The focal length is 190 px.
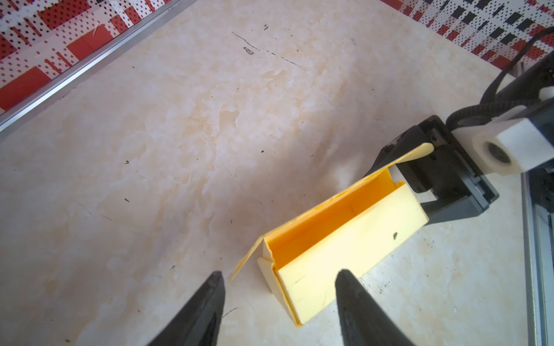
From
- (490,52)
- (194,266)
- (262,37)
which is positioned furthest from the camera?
(490,52)

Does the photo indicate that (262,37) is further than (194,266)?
Yes

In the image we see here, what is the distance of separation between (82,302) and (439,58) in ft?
2.397

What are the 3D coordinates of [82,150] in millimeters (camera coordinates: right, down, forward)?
(-253, -25, 248)

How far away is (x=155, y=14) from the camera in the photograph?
1.222 ft

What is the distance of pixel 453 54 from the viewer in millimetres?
476

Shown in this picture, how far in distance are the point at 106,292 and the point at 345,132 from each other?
1.201 feet

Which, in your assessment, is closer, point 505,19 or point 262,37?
point 262,37

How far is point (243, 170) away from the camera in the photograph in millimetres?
276

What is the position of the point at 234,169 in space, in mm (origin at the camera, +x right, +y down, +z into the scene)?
(-65, -1, 274)

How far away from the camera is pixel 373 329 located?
0.202 ft

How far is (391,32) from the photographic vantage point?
0.463 meters

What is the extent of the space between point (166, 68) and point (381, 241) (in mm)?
374

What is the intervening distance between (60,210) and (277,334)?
277mm

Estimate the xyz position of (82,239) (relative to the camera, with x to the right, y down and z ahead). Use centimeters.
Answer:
(-21.9, 7.1, 21.5)

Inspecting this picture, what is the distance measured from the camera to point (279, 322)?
0.719ft

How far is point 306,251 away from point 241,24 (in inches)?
16.29

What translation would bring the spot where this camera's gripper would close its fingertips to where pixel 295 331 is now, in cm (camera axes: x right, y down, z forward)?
(1.7, 11.8, 12.5)

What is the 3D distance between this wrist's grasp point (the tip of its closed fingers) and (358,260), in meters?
0.092

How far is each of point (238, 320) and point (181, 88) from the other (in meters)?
0.310

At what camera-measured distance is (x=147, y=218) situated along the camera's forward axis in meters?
0.234

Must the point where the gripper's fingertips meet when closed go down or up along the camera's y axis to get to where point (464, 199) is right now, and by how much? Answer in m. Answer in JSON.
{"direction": "up", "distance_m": 0.024}

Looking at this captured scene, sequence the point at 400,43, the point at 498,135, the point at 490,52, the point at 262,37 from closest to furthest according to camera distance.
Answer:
the point at 498,135
the point at 262,37
the point at 400,43
the point at 490,52

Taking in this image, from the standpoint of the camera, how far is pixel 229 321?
0.695 ft

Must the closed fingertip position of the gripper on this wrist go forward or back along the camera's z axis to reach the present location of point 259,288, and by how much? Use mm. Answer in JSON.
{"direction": "forward", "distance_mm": 134}

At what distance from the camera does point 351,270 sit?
15.6cm
